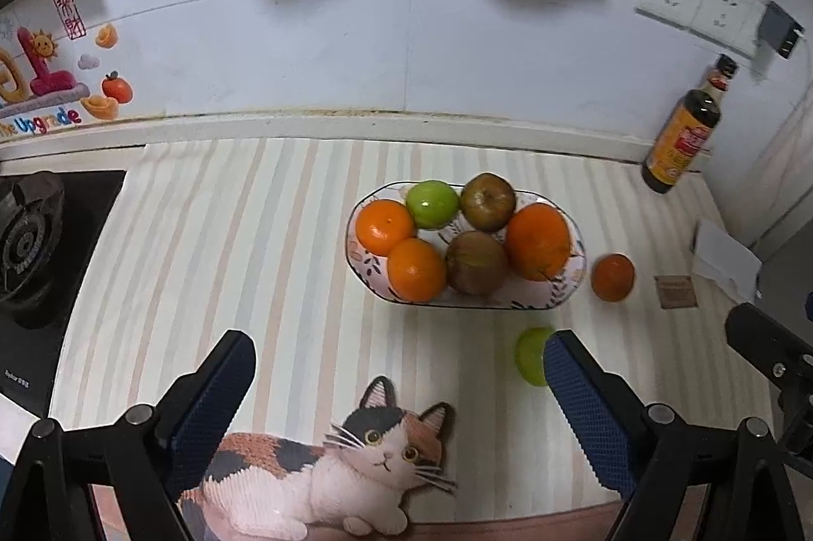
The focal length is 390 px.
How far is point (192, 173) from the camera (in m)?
0.497
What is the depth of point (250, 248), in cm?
43.7
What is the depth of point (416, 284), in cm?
35.9
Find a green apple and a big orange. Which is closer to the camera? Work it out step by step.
Green apple: pixel (431, 202), depth ~ 41.4 cm
Big orange: pixel (417, 273), depth ~ 35.9 cm
Comparison: 35.9 < 41.4
Closer: big orange
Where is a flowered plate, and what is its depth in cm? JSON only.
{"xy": [518, 292], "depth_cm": 40.2}
